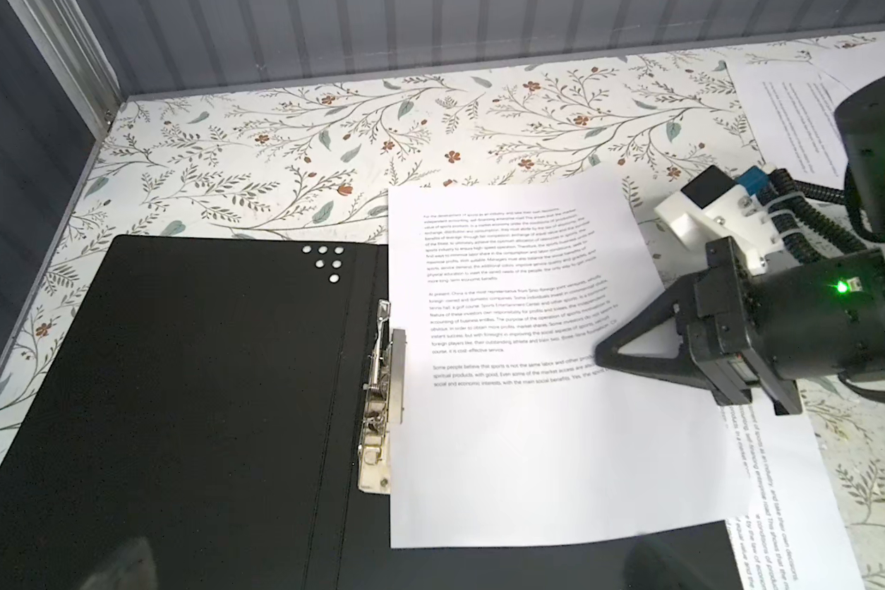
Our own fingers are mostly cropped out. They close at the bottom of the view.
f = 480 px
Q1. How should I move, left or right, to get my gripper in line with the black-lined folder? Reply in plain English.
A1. For the black-lined folder, it's left.

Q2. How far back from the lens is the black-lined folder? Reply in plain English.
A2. Roughly 345 millimeters from the viewpoint.

